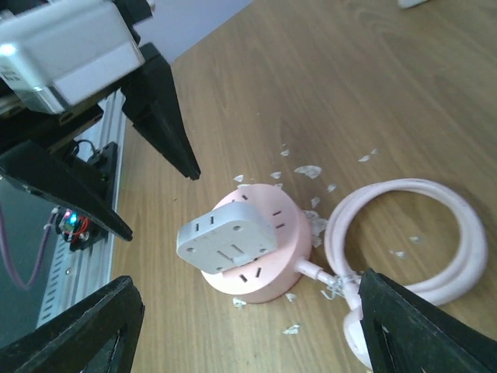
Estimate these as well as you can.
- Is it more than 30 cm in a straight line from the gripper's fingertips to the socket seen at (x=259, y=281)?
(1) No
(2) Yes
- 1
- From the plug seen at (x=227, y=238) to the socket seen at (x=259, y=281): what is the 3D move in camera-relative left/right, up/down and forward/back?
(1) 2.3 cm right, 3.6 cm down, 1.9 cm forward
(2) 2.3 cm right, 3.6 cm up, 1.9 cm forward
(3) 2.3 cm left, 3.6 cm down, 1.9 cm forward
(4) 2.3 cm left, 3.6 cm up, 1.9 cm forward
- 1
